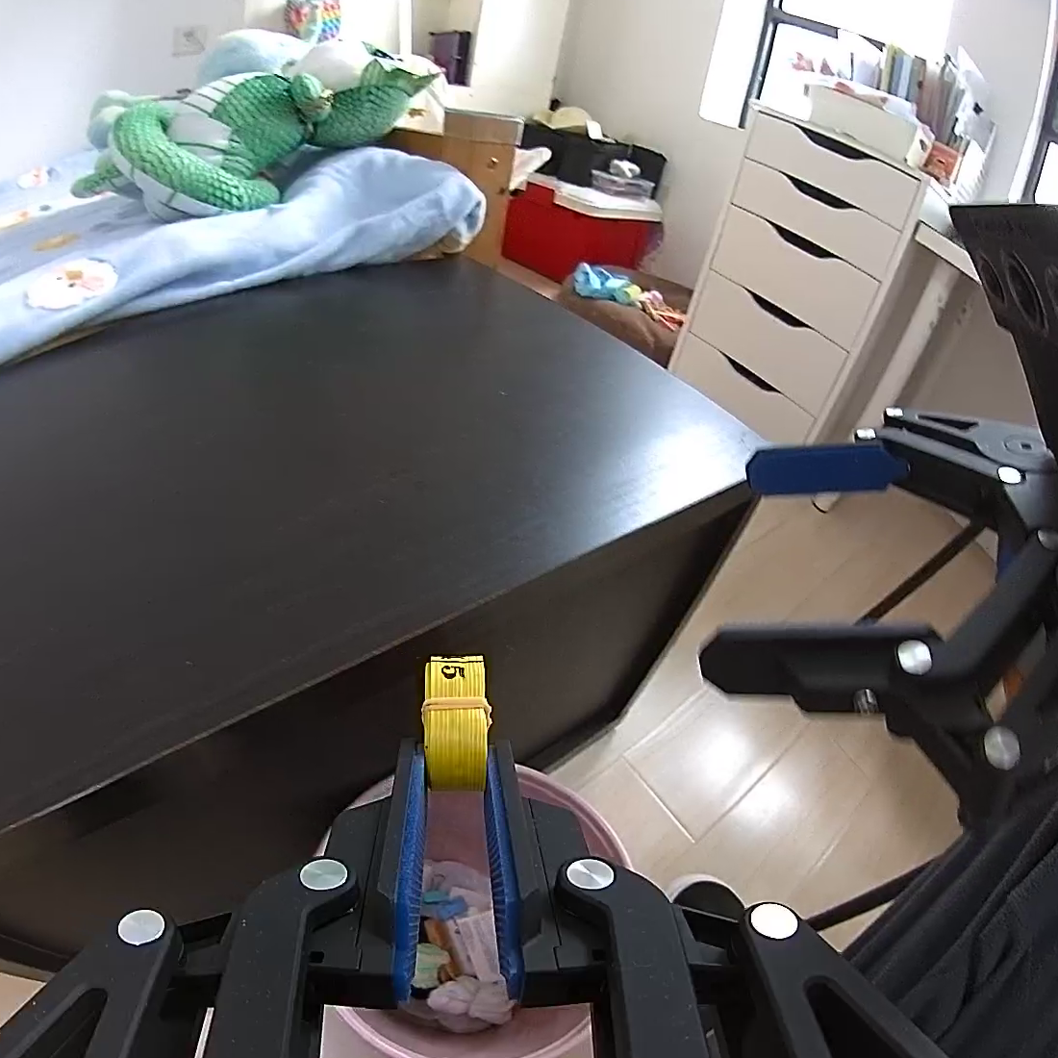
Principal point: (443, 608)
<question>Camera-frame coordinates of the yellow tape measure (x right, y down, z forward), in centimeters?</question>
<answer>(0.0, 1.9, 11.6)</answer>
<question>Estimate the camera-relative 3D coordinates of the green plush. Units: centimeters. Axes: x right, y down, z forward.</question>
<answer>(-26.3, -46.7, 41.6)</answer>
